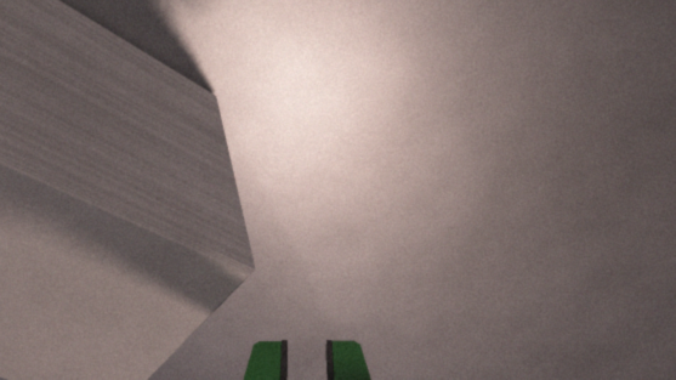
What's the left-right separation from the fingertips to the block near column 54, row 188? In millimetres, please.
Looks like 48mm left.
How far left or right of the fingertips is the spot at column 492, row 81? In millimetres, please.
Roughly 65mm right.
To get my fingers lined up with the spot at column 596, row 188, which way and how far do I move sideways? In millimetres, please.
I'd say 122mm right.
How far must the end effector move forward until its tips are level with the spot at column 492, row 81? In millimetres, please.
Something like 102mm.
